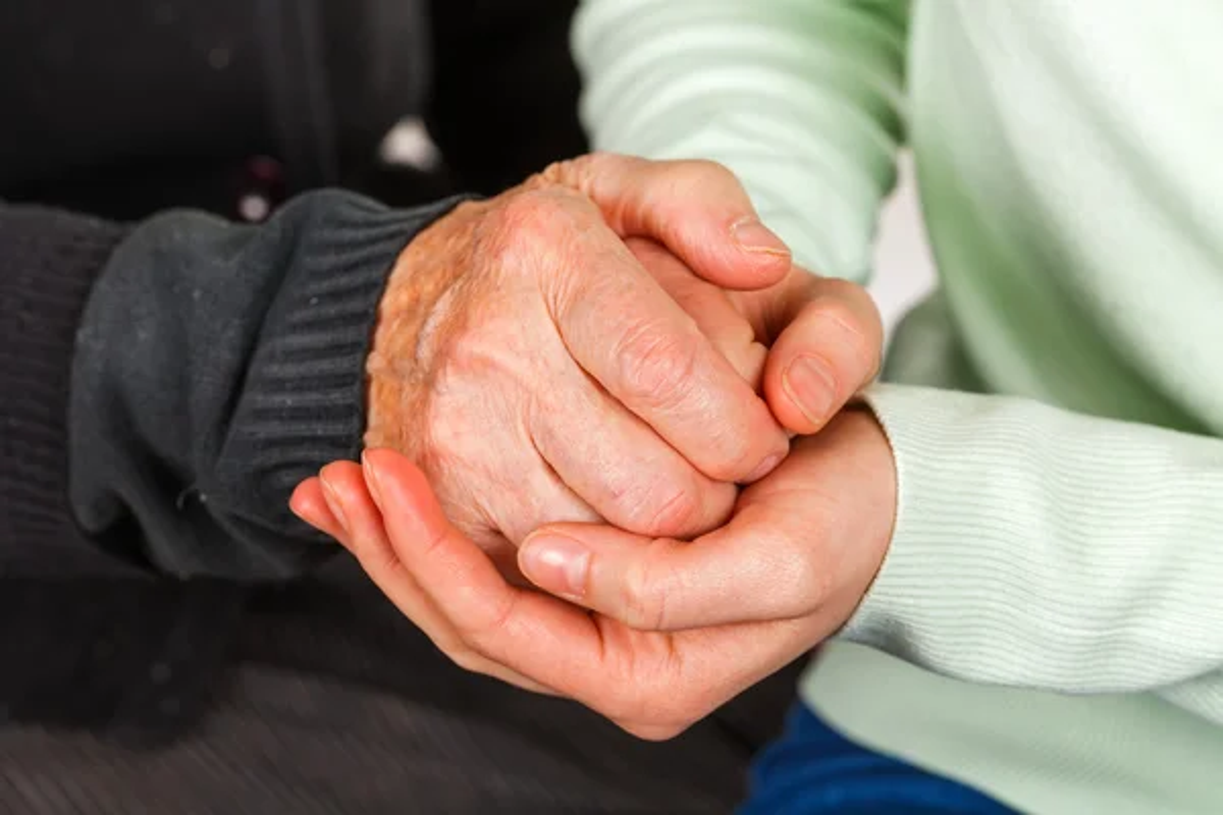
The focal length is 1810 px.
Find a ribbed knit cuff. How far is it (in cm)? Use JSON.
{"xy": [318, 351], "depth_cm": 45.8}
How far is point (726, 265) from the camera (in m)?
0.431
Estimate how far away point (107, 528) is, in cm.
49.9
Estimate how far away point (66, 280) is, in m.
0.490
